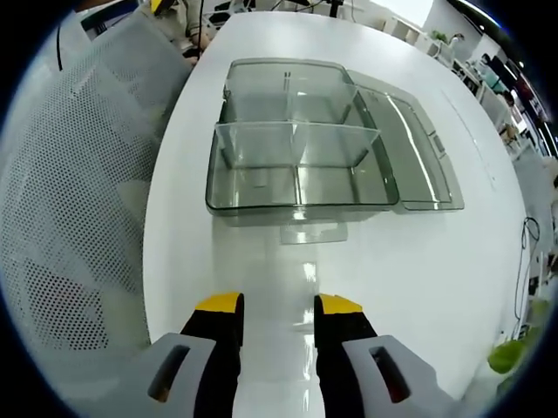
the spot at pixel column 261, row 289 distance from lens: 12.2 cm
the spot at pixel column 408, row 154 distance from lens: 13.7 cm
the spot at pixel column 150, row 158 distance from lens: 15.7 cm
the spot at pixel column 284, row 186 distance from lens: 14.4 cm
the spot at pixel column 373, row 325 distance from lens: 11.6 cm
the spot at pixel column 163, row 161 distance from lens: 14.8 cm
the spot at pixel column 245, row 106 z-depth: 16.9 cm
